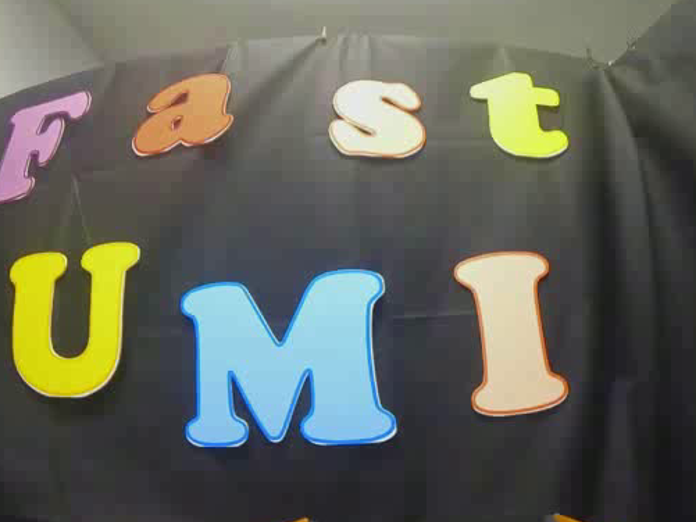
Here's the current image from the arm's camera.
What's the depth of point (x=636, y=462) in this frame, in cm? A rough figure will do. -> roughly 55 centimetres
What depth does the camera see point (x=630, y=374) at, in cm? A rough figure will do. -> roughly 60 centimetres
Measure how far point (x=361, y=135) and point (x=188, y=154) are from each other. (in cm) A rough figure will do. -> roughly 30 centimetres
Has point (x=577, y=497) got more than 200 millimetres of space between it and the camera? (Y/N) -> Y
